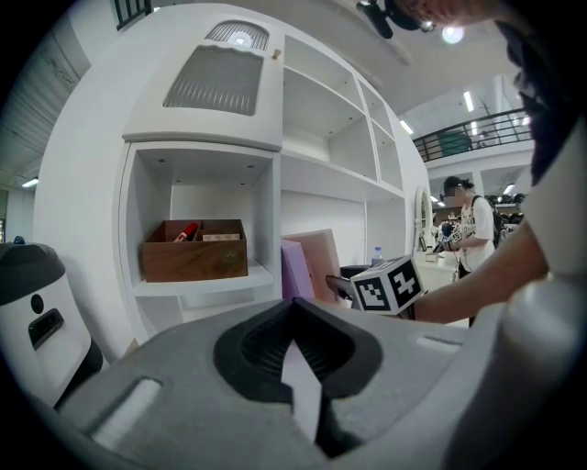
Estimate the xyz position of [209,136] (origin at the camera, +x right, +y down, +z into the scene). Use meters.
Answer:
(-0.140, -0.160, 0.185)

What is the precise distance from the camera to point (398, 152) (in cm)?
58.6

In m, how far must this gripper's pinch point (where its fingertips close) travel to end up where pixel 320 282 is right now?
0.255

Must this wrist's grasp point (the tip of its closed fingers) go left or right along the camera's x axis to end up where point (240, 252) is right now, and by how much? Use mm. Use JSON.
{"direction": "left", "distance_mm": 105}

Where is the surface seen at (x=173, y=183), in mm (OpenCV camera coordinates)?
(-345, -140, 318)

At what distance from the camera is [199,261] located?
0.214 metres

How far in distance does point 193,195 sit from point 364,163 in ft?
2.045

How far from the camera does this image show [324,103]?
15.94 inches

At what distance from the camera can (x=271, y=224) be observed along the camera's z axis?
26.2cm

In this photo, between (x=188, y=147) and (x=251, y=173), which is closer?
(x=188, y=147)

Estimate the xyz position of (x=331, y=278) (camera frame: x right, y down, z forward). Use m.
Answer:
(0.088, 0.107, 0.301)

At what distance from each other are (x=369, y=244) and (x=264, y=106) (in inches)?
33.38

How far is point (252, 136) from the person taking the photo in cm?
21.7

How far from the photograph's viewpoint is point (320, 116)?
477mm

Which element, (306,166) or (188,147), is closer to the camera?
(188,147)

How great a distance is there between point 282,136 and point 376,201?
70.7 cm

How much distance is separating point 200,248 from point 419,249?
1.777m

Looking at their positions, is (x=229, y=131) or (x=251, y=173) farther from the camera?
(x=251, y=173)

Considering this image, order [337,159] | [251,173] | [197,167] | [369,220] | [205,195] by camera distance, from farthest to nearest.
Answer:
[369,220] > [337,159] > [205,195] > [251,173] > [197,167]

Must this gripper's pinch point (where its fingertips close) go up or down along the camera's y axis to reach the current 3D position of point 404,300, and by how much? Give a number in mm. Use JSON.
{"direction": "down", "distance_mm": 41}

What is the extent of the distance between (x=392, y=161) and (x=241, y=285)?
883 millimetres

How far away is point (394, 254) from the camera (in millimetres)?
651

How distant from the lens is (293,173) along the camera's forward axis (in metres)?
0.374

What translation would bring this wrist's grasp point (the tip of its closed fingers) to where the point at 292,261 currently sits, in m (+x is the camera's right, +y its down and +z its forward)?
(-0.010, 0.003, 0.149)

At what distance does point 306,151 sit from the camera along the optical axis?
0.584 m

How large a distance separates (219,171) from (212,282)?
0.242 m

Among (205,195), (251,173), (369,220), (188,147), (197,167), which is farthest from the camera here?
(369,220)
